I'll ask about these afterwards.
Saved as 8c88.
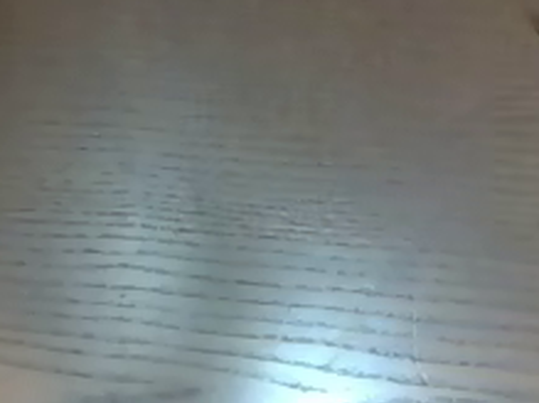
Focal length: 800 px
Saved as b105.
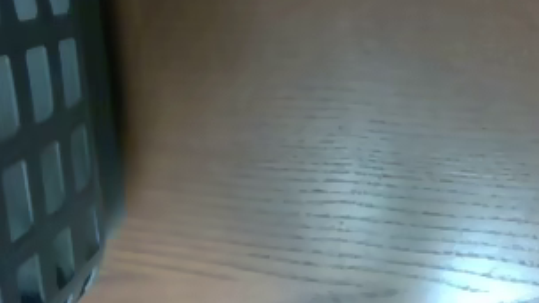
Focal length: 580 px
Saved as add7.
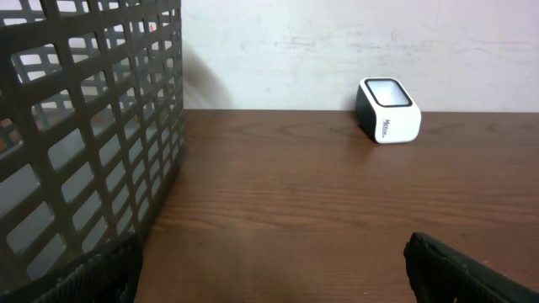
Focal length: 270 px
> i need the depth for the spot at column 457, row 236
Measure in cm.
~32.1 centimeters
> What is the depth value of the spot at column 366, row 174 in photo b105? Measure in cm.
~28.4 centimeters
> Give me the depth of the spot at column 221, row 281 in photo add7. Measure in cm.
~26.6 centimeters
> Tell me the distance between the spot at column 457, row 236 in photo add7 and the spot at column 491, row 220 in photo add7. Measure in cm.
~6.6 centimeters
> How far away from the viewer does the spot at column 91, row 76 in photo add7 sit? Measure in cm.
~16.3 centimeters
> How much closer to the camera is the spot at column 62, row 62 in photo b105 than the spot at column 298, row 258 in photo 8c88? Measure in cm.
4.4 centimeters
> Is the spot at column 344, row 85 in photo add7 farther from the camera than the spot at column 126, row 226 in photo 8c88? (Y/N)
Y
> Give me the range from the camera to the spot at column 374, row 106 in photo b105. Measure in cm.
~27.2 centimeters
